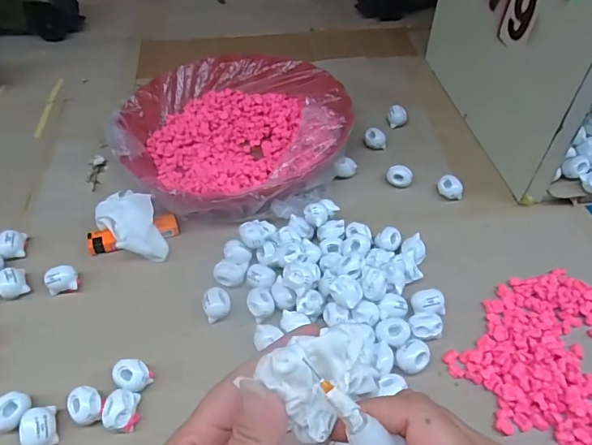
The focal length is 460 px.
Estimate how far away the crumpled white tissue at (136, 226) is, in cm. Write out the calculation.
Opposite edges: (98, 204), (165, 259)
True size ≈ 8.0 cm
Apparent size = √((165 - 98)² + (259 - 204)²) = 87 px
Depth = focal length · true size / apparent size = 460 · 8.0 / 87 = 42.3 cm
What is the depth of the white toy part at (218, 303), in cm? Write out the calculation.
Opposite edges: (215, 286), (215, 322)
True size ≈ 2.9 cm
Apparent size = 322 - 286 = 36 px
Depth = focal length · true size / apparent size = 460 · 2.9 / 36 = 37.1 cm
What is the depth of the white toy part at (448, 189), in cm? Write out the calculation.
Opposite edges: (437, 187), (463, 187)
True size ≈ 2.7 cm
Apparent size = 463 - 437 = 26 px
Depth = focal length · true size / apparent size = 460 · 2.7 / 26 = 47.8 cm
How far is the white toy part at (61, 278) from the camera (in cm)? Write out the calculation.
Opposite edges: (43, 281), (79, 281)
True size ≈ 3.0 cm
Apparent size = 79 - 43 = 36 px
Depth = focal length · true size / apparent size = 460 · 3.0 / 36 = 38.3 cm
